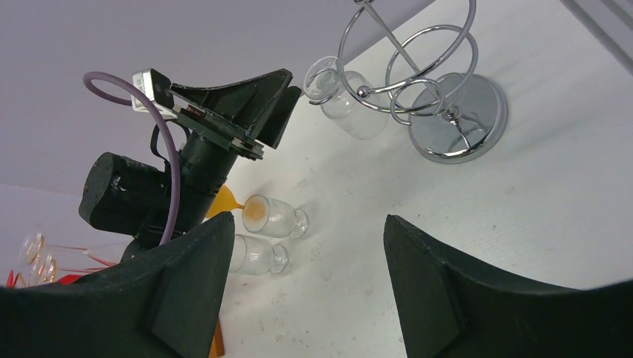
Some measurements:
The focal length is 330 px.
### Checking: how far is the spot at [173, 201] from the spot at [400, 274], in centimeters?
Approximately 26 cm.

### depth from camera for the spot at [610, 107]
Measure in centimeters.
Approximately 40 cm.

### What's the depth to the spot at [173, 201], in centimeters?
Approximately 32 cm.

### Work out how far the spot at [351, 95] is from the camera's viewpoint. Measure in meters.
Approximately 0.35 m.

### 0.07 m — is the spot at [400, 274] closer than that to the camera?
No.

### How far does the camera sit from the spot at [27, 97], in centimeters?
Approximately 58 cm.

